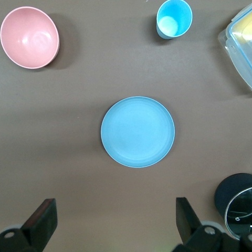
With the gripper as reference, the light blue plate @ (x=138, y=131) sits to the right.
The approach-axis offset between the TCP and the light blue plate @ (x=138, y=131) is 16 in.
